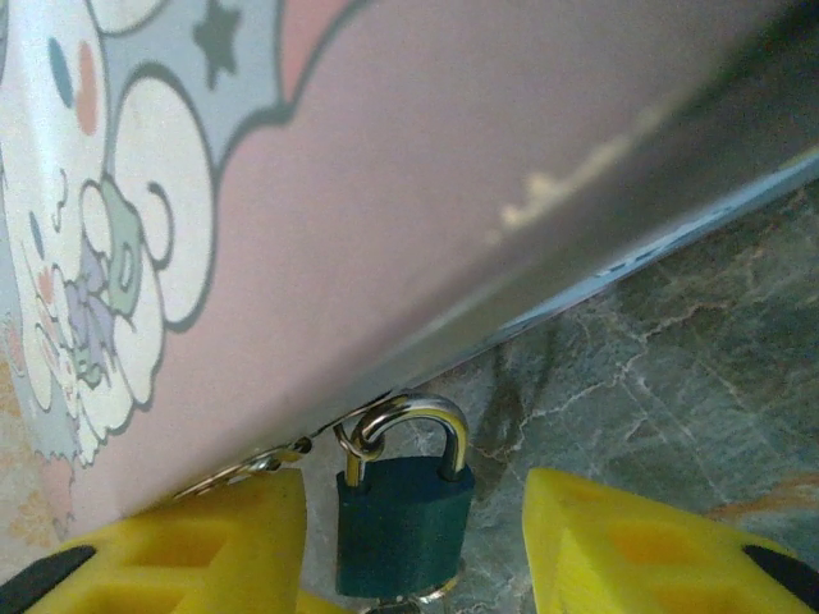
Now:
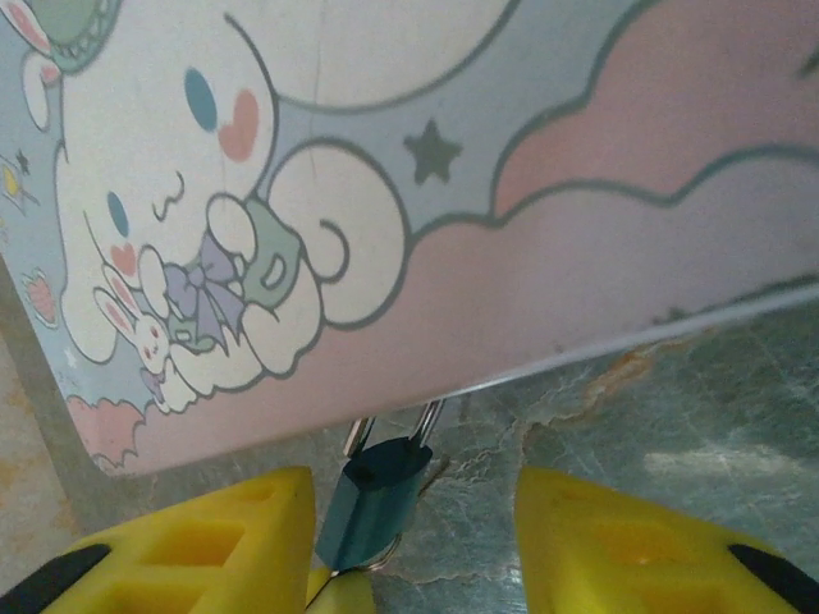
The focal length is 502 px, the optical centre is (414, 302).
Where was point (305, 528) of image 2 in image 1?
on the gripper
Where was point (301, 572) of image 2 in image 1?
on the gripper
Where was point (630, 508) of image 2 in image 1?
on the gripper
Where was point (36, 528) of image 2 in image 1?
hidden
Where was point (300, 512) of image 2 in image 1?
on the gripper
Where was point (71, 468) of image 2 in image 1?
hidden
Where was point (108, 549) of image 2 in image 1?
on the gripper
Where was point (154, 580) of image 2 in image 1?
on the gripper
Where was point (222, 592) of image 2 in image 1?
on the gripper
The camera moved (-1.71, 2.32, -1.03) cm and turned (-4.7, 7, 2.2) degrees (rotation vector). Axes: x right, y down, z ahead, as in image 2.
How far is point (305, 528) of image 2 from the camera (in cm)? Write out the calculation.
In image 1: it moves with the camera, so can't triangulate
Depth by eye ≈ 8.7 cm
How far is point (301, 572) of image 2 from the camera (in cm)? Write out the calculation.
In image 1: it moves with the camera, so can't triangulate
Depth by eye ≈ 8.4 cm
